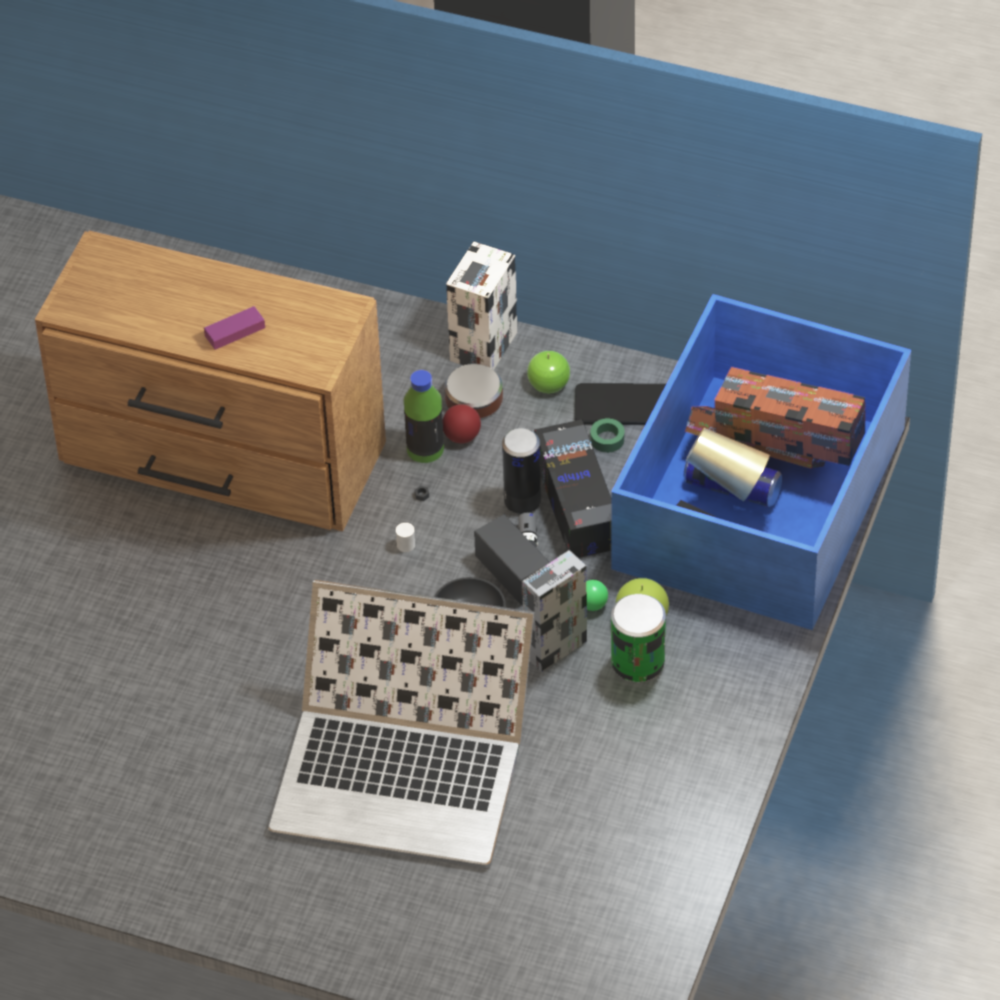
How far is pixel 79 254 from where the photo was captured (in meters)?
5.351

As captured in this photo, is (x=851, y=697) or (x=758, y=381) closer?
(x=758, y=381)

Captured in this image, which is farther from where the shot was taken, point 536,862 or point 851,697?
point 851,697

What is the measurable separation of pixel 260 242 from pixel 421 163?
0.396 m

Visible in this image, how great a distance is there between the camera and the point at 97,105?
602.9 centimetres

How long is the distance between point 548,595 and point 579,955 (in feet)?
1.645

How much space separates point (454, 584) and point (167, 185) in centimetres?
112.9

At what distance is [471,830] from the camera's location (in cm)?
504.6

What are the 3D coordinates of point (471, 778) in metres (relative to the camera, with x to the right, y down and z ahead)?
(-0.038, 0.375, 5.100)

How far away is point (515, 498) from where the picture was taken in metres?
5.385

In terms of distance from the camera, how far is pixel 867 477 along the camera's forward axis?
5332 mm

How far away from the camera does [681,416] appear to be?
214.47 inches

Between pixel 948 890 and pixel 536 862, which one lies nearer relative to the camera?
pixel 536 862

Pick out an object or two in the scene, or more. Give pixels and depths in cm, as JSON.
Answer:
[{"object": "block", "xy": [234, 327], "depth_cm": 522.8}, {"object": "can", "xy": [474, 389], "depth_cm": 552.4}]

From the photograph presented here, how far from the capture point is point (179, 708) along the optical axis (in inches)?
204.87

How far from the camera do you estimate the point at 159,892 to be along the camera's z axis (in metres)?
5.008

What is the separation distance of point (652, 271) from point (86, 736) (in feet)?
4.130

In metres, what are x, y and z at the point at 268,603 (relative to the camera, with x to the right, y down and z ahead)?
(-0.325, 0.145, 5.319)
